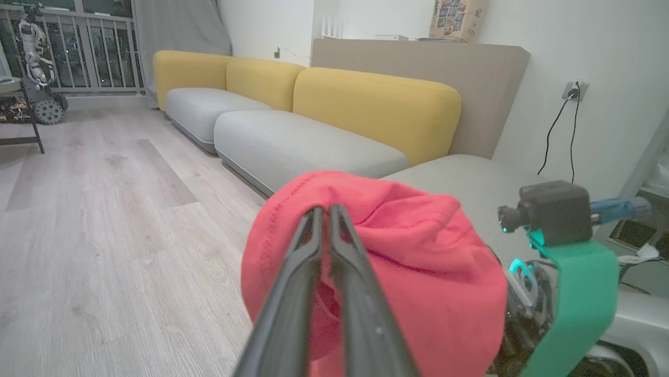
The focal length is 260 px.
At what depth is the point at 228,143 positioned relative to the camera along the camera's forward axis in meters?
1.531

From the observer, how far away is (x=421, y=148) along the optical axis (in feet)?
4.230

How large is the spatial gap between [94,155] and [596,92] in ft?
9.424

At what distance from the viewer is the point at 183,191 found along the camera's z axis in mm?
1355

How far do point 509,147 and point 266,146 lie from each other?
52.98 inches

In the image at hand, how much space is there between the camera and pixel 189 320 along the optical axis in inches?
27.90

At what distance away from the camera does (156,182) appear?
1.407 metres

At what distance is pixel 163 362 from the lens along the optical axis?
59.9 centimetres

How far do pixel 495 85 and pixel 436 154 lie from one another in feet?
1.406

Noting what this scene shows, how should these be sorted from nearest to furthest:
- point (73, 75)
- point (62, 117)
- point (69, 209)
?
point (69, 209), point (62, 117), point (73, 75)

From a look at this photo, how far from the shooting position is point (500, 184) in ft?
3.126

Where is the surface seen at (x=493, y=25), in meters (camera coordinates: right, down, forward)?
(0.900, -0.862, 1.393)

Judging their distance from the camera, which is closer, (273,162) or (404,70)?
(273,162)

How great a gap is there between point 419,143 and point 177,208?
3.984 feet

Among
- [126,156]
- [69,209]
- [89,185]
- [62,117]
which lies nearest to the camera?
[69,209]

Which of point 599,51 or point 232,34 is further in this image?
point 232,34

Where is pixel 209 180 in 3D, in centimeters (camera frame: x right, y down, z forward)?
(-72.1, 0.5, 150.0)

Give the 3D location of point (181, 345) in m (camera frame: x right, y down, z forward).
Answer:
(-0.391, 0.428, 0.645)

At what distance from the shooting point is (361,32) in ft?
7.036

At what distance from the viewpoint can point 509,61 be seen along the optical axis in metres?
1.168

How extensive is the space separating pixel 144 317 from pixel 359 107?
1358mm

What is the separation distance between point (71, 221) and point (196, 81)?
1.928 m

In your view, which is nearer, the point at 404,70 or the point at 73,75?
the point at 404,70
